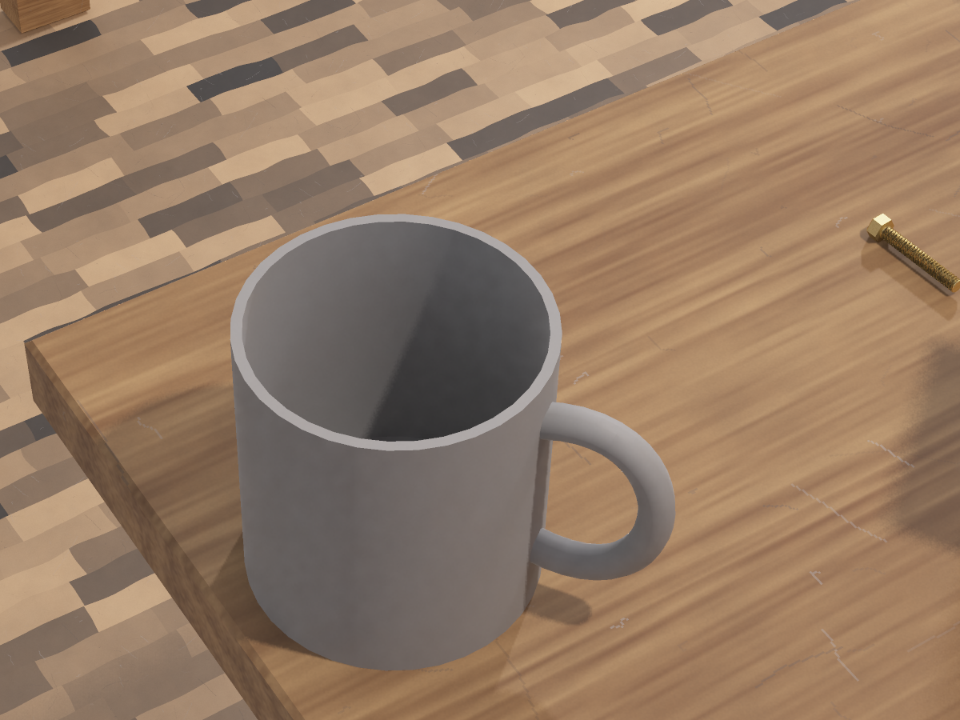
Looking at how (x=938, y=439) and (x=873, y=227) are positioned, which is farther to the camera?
(x=873, y=227)

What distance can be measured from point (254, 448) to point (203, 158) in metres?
1.397

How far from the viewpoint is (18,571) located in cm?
163.5

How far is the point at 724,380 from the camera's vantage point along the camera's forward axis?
0.697 meters

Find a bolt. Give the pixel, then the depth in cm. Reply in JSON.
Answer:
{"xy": [910, 251], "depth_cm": 73.3}

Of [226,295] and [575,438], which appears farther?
[226,295]

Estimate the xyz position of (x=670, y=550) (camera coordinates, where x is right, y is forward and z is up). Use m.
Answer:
(0.055, 0.650, -0.055)

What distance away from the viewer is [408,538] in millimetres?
577

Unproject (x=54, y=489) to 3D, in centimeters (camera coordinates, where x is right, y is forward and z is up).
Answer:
(-31.8, 169.0, -9.6)

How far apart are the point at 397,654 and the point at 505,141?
55.01 inches

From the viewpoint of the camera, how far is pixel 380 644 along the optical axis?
1.998 feet

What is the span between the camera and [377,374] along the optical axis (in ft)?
2.136

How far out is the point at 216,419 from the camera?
679 millimetres

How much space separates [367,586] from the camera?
59.1cm

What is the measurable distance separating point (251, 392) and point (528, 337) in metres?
0.084

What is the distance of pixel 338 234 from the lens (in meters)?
0.607

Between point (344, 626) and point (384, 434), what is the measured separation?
81 millimetres

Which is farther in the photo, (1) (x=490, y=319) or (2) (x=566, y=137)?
(2) (x=566, y=137)
